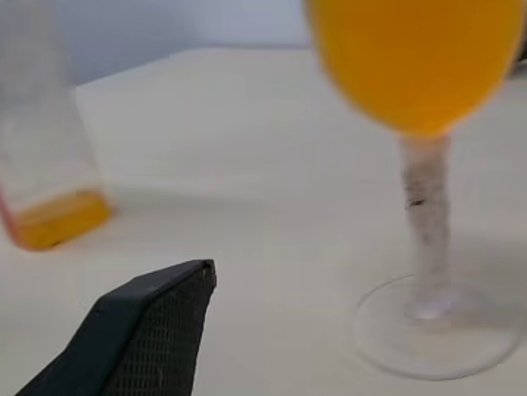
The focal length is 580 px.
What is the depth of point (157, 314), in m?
0.07
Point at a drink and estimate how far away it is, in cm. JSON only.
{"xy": [420, 18], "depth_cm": 15.4}
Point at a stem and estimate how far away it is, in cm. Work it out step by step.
Position in the image: (423, 153)
Endpoints: (410, 228), (448, 228)
Size in pixels = 448 - 410 = 38 px
Actual size: about 1.4 cm
Depth = focal length * actual size / size in pixels = 580 * 1.4 / 38 = 21.4 cm
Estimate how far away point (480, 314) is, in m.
0.23
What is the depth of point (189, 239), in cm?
32.9
